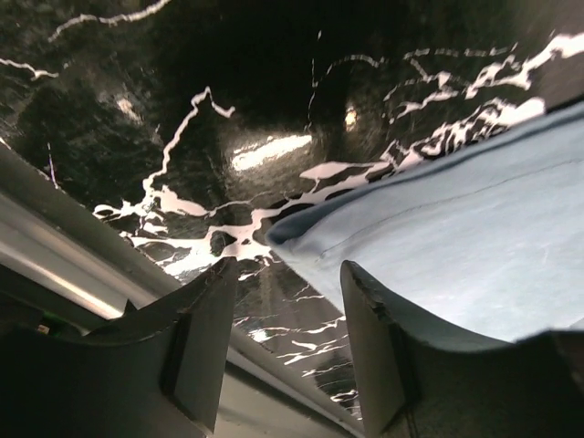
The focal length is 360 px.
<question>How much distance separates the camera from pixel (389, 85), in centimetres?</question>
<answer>10.1</answer>
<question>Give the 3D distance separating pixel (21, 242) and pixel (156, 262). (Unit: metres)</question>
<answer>0.050</answer>
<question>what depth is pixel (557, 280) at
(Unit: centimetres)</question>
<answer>19.7</answer>
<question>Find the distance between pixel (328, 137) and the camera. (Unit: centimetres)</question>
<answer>11.2</answer>
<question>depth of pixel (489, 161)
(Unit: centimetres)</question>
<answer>12.7</answer>
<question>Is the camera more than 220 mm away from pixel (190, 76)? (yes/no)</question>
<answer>No.</answer>
